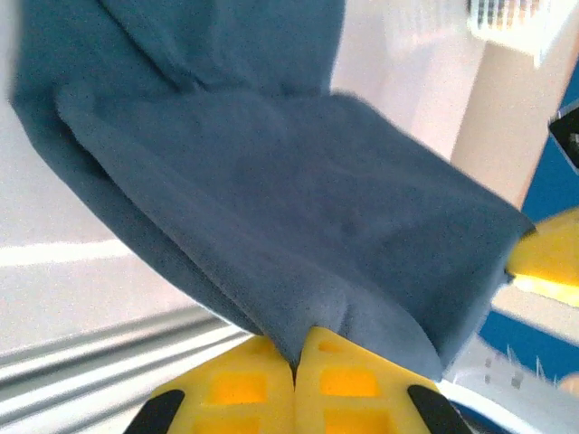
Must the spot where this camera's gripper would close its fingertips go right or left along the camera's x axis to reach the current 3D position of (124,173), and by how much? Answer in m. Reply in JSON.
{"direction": "left", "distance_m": 0.068}

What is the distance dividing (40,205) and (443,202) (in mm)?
228

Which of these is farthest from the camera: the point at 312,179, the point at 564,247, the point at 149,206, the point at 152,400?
the point at 312,179

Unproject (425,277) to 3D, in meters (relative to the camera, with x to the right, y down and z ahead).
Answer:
(0.072, 0.032, 0.187)

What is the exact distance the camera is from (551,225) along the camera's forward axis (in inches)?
7.05

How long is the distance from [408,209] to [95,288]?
0.667 feet

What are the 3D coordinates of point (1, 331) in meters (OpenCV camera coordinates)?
(-0.158, 0.063, 0.193)

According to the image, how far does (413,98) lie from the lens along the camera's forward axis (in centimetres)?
46.6

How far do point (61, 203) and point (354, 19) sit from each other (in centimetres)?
28.8

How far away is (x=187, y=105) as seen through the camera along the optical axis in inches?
8.30

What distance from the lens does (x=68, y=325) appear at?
0.219m

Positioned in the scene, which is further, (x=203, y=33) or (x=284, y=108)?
(x=284, y=108)

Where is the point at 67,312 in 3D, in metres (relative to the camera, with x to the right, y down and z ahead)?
(-0.137, 0.059, 0.216)

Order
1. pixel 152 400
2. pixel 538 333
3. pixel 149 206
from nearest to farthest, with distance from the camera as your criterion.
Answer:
pixel 152 400
pixel 149 206
pixel 538 333

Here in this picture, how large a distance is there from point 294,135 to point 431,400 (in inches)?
8.27

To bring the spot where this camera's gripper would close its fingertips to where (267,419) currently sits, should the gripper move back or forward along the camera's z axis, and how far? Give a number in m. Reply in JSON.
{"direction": "back", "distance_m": 0.038}

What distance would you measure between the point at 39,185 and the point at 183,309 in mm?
143

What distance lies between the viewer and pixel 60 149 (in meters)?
0.169

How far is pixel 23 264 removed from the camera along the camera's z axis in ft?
0.625

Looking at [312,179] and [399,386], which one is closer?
[399,386]

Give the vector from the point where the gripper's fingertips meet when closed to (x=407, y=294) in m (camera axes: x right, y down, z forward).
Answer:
(0.059, 0.005, 0.089)

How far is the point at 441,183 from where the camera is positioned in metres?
0.228

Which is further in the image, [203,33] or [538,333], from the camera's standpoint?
[538,333]

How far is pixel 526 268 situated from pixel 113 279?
243 mm

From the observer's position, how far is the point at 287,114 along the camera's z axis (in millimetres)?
259

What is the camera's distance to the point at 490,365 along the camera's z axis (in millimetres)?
388

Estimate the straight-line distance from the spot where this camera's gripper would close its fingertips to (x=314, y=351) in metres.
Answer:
0.017
